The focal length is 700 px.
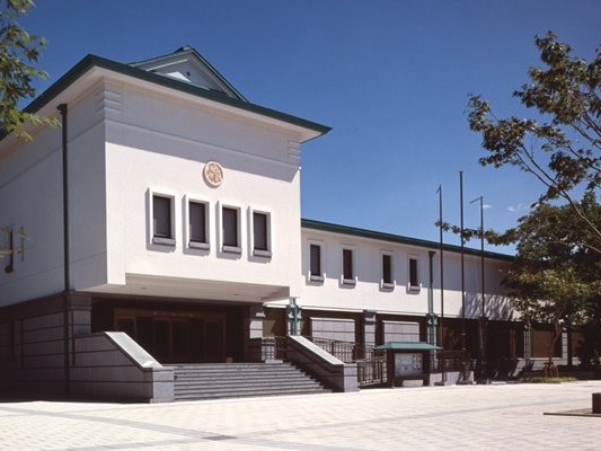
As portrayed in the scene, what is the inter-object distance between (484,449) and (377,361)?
2063 cm

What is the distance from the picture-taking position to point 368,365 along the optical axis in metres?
30.4

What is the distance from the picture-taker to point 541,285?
17.0 metres

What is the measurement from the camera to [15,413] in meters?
17.0

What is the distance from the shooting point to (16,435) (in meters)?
12.1

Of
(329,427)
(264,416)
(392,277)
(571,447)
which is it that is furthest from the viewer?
(392,277)

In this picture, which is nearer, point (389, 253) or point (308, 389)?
point (308, 389)

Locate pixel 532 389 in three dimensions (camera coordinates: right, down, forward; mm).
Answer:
(8764, 6191, 26626)

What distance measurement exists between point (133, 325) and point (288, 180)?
26.3 feet

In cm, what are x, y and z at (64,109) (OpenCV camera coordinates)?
(-822, -403, 2446)

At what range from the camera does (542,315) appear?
123 feet

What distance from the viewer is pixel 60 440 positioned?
11349 millimetres

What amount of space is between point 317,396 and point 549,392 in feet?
26.8

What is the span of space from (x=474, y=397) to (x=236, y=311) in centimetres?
1083

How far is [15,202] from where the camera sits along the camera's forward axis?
2831cm

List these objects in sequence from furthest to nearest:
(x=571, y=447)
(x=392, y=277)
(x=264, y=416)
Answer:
1. (x=392, y=277)
2. (x=264, y=416)
3. (x=571, y=447)

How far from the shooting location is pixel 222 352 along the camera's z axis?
2864 cm

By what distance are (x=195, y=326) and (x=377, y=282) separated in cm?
1026

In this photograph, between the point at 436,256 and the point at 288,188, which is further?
the point at 436,256

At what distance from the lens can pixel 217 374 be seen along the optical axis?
76.4 ft

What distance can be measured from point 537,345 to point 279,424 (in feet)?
111

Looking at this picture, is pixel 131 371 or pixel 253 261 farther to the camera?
pixel 253 261

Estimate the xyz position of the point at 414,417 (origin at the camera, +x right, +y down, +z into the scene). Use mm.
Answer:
(2397, 4048, 14834)
